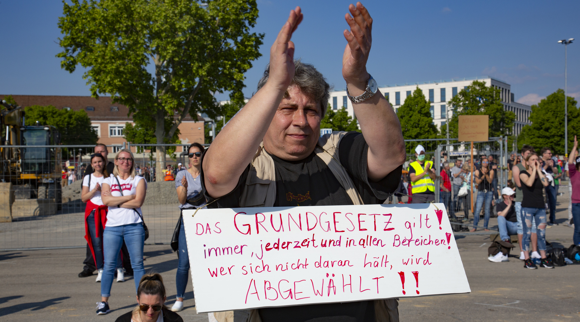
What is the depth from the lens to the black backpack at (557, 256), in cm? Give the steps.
Edges: (557, 247), (557, 266)
Real size parallel to the image plane ≈ 31.9 cm
Size in the image = 266 − 247 = 19 px
Focal length ≈ 430 px
Distance = focal length × real size / size in the image = 430 × 31.9 / 19 = 721.9 cm
